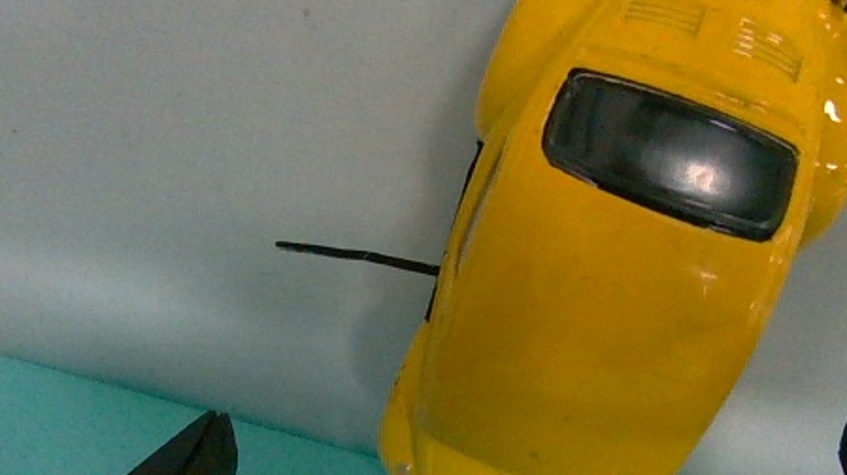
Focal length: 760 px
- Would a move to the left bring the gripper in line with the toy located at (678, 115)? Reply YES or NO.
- NO
